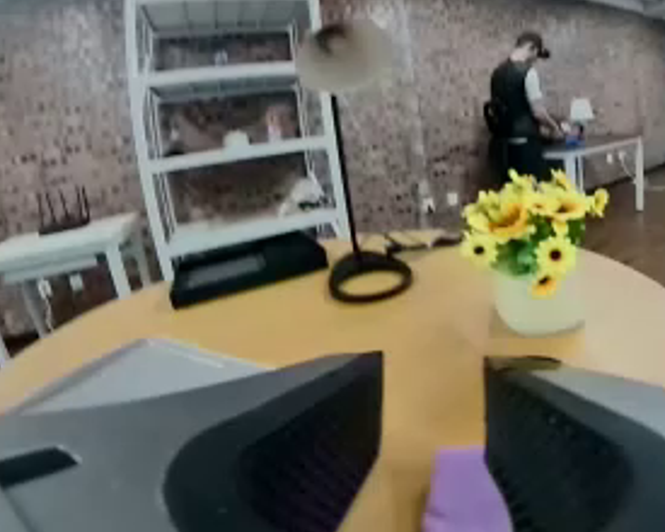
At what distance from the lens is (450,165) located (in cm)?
284.3

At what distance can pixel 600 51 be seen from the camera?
2.932 m

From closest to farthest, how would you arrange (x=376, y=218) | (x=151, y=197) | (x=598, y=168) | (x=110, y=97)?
1. (x=151, y=197)
2. (x=110, y=97)
3. (x=376, y=218)
4. (x=598, y=168)

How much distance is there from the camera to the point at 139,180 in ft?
7.766

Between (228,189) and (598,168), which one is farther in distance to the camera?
(598,168)

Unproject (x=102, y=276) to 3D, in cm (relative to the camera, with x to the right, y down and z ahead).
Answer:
(-154.8, 12.8, 244.5)

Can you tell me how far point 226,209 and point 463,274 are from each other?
218.8cm

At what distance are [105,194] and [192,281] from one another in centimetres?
198.5

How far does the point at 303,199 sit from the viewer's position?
207.9 centimetres

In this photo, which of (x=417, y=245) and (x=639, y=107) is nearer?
(x=417, y=245)

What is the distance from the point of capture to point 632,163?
3386 mm

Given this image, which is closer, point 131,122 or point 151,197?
point 151,197

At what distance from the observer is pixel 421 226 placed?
2.925 m

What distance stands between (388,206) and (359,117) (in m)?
0.731

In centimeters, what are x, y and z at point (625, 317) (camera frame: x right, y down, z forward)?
(33.8, 8.2, 35.4)

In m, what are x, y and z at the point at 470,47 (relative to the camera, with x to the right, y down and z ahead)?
(1.134, -1.878, 2.608)

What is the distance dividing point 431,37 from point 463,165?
113.8 centimetres

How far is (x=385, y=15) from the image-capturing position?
240.0 cm

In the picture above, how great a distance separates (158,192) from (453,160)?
2.241 m

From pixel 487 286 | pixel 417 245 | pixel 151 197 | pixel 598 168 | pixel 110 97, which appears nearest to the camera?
pixel 487 286

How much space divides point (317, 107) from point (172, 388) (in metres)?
2.466

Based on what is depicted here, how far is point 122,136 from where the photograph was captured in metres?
2.267

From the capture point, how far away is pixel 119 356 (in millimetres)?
383
